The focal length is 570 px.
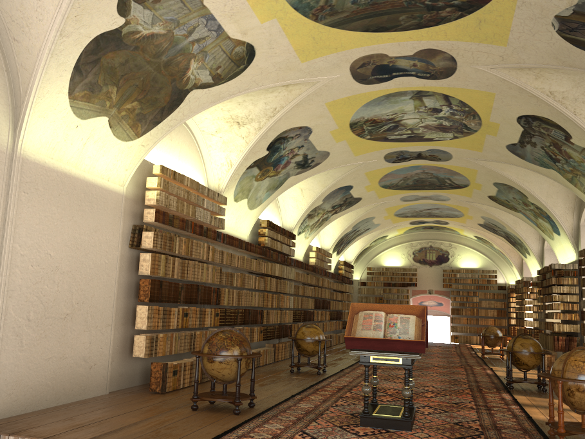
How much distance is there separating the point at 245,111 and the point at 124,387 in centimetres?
727

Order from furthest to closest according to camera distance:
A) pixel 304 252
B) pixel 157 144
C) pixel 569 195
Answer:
pixel 304 252
pixel 569 195
pixel 157 144

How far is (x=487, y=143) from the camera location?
18.0m

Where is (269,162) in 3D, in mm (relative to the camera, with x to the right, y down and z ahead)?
(-682, -1721, 17229)

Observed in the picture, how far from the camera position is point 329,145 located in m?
18.3

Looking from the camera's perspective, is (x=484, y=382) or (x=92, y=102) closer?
(x=92, y=102)

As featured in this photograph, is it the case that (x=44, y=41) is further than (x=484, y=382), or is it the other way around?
(x=484, y=382)

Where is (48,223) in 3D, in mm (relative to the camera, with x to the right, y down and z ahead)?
(-4124, 60, 9563)

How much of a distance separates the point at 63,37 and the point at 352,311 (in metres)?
6.27

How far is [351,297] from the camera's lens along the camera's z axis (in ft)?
122

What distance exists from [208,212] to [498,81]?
767 cm

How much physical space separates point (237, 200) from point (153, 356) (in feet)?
21.6

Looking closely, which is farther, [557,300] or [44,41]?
[557,300]

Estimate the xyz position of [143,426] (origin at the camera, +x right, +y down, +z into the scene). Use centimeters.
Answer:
(-223, 309, 847)

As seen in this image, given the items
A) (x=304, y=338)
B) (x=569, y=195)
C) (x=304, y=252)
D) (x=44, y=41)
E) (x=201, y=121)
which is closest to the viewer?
(x=44, y=41)

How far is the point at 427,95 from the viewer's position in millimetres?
15018

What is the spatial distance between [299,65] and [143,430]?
8.21 metres

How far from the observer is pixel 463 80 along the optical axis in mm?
13732

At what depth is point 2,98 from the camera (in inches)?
341

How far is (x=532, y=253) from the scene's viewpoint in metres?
28.9

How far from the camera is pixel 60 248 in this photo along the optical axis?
9854 millimetres

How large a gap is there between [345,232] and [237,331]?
2128 cm

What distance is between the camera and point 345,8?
35.2 ft
